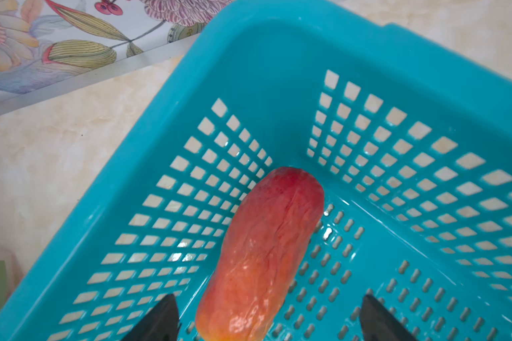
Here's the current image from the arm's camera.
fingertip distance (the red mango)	3.6 centimetres
